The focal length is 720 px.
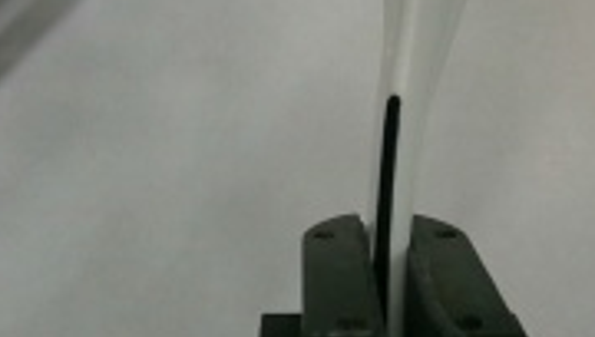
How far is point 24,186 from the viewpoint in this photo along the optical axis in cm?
15.7

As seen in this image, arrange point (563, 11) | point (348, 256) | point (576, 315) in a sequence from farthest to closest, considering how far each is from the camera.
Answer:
1. point (563, 11)
2. point (576, 315)
3. point (348, 256)

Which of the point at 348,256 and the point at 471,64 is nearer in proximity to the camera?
the point at 348,256

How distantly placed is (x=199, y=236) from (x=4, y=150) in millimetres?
46

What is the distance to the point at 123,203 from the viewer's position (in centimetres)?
15.7

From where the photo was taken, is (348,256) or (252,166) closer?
(348,256)

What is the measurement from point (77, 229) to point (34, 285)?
0.048ft

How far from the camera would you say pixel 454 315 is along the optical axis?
0.077 metres

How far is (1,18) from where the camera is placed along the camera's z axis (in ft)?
0.549

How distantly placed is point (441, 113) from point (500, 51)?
0.023 metres

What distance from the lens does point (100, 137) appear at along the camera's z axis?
6.34 inches

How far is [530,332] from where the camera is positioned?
154mm

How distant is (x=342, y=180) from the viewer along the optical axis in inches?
6.37

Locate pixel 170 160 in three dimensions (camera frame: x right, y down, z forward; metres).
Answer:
(-0.028, -0.002, 0.161)

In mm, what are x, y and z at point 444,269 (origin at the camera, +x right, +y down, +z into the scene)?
(18, 12, 86)

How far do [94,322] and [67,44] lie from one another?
6.3cm

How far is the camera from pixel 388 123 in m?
0.089

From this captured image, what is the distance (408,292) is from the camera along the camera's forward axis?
8.6cm

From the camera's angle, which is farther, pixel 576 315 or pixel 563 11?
pixel 563 11

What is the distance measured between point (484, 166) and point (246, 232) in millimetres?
57

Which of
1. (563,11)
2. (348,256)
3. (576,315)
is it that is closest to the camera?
(348,256)

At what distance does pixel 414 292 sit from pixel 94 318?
0.088 meters

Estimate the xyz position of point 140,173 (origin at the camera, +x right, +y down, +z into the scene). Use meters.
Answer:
(-0.034, 0.001, 0.159)
